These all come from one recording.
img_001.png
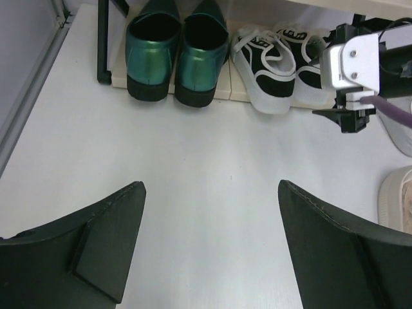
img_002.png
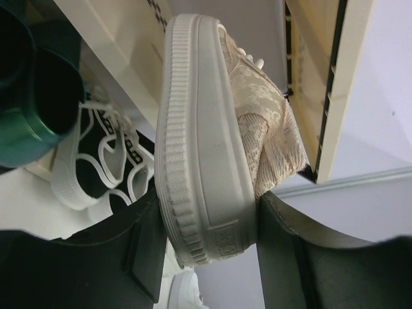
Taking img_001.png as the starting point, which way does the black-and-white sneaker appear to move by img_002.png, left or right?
left
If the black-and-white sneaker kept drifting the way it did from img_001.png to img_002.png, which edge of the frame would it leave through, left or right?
left
